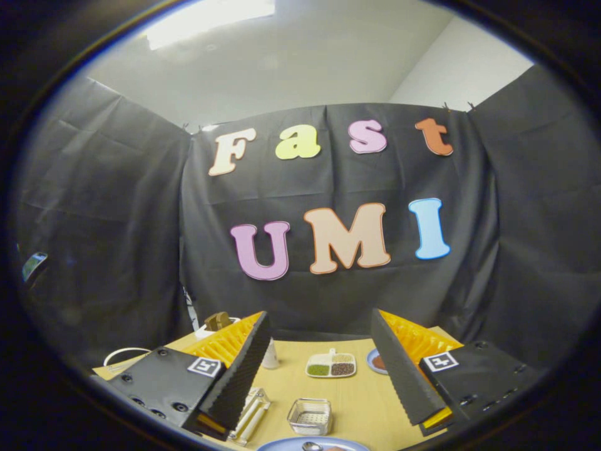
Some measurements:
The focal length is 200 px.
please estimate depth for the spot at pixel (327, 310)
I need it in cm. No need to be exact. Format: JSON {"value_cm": 79}
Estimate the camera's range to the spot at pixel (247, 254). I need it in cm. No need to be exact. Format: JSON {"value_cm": 91}
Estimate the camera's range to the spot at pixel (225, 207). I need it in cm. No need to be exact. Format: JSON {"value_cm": 98}
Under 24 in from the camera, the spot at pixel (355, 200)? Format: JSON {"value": false}
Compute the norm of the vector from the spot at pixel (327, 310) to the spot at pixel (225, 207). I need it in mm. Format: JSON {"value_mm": 735}
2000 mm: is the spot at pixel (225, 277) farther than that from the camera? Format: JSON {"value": false}
